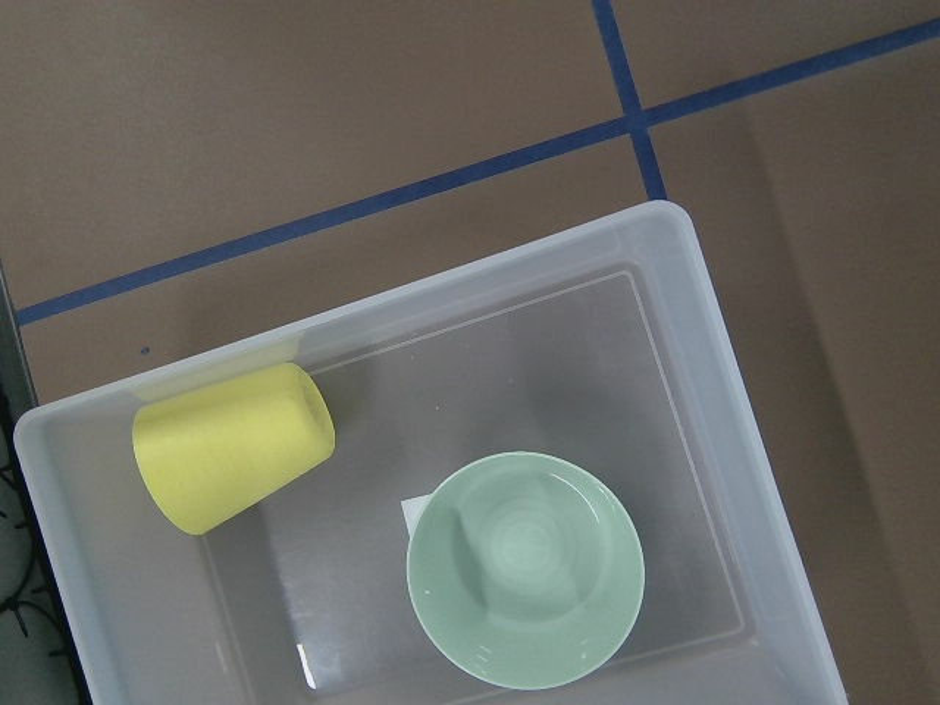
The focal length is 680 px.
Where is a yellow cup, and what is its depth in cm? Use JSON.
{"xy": [232, 444], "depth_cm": 34.1}
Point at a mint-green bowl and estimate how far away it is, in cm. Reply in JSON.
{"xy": [525, 567], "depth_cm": 38.7}
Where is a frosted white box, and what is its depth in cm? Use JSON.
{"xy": [441, 293], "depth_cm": 32.1}
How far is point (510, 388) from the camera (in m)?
0.390
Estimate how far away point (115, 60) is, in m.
0.420
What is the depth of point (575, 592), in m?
0.382
